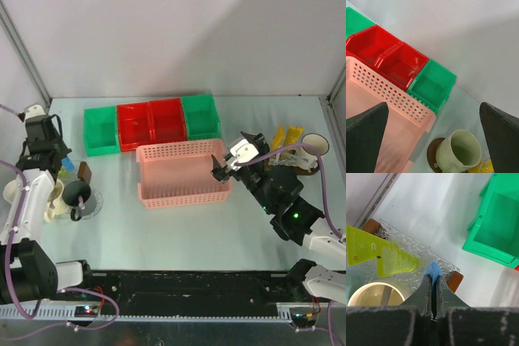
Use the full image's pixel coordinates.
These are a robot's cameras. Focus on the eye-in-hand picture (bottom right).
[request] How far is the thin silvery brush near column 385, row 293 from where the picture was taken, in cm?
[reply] Approx. 29.4 cm.
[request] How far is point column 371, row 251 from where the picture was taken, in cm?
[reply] Approx. 21.4 cm.
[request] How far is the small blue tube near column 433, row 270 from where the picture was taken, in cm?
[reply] Approx. 13.3 cm.
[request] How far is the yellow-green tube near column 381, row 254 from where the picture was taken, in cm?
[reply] Approx. 18.2 cm.
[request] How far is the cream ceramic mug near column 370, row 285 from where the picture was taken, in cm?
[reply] Approx. 24.3 cm.
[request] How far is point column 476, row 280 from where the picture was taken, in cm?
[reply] Approx. 34.4 cm.
